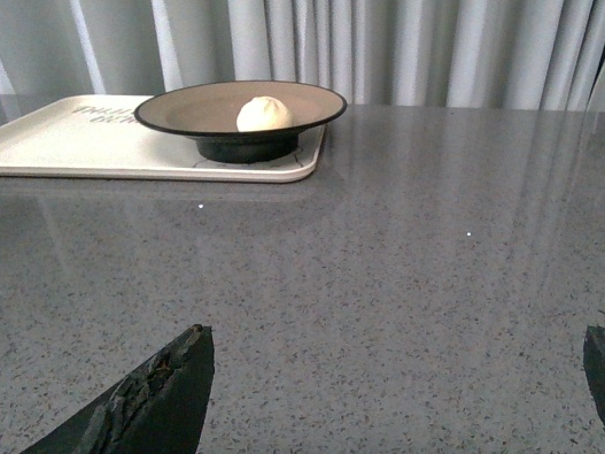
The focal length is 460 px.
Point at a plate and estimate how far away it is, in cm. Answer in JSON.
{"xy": [202, 113], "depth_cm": 54.9}
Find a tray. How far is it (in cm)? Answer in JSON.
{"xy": [84, 136], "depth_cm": 55.7}
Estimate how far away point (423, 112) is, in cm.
68.5
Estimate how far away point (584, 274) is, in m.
0.324
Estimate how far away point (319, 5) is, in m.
0.645
